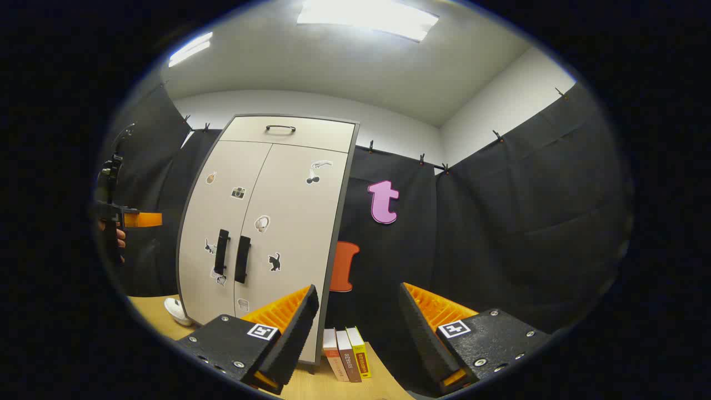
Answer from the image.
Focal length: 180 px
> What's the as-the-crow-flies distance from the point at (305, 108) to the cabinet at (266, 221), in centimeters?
The distance is about 205.1cm.
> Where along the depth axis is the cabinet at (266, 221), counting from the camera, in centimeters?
I'd estimate 44.7cm.
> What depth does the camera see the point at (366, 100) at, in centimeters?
Close to 206.9cm.
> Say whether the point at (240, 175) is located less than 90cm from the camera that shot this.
yes
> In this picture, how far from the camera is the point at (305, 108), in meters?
It's 1.870m away.
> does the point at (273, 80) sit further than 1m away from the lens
yes
